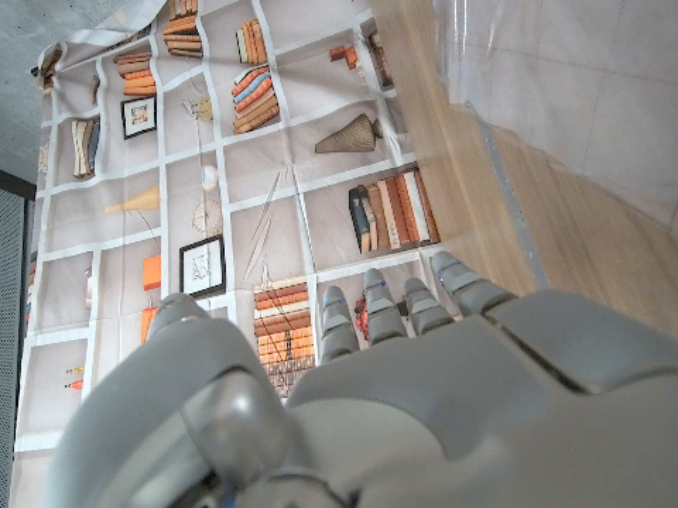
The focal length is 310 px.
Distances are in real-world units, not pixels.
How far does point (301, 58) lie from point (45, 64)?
75.1cm

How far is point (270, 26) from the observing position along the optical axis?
29.71 inches

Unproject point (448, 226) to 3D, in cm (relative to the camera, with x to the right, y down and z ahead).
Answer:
(16.3, -3.7, 47.5)

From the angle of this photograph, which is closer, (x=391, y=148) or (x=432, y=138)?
(x=432, y=138)

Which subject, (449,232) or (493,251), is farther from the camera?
(449,232)

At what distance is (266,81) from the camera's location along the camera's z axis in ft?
2.32

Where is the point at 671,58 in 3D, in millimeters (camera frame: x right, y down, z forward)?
(122, -66, 121)

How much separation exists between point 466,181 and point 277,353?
0.39 meters

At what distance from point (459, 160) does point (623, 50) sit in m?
0.23

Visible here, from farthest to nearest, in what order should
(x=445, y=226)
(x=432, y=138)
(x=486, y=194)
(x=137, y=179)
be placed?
(x=137, y=179) > (x=445, y=226) > (x=432, y=138) > (x=486, y=194)

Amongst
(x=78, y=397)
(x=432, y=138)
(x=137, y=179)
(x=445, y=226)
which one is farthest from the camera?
(x=137, y=179)

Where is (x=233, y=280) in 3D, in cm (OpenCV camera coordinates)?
(-20.0, 4.6, 58.9)

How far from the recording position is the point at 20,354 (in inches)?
46.65

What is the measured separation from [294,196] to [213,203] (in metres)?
0.17

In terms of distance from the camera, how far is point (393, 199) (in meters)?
0.58

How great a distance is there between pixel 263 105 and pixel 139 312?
18.74 inches

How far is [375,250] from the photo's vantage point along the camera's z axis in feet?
1.84

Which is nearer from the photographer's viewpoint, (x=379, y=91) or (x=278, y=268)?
(x=278, y=268)

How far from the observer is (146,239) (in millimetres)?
650

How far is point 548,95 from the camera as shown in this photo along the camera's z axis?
18.8 centimetres

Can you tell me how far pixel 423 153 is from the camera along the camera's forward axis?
1.718 feet

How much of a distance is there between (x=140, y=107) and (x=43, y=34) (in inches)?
17.91

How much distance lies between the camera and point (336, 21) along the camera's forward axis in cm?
72.1
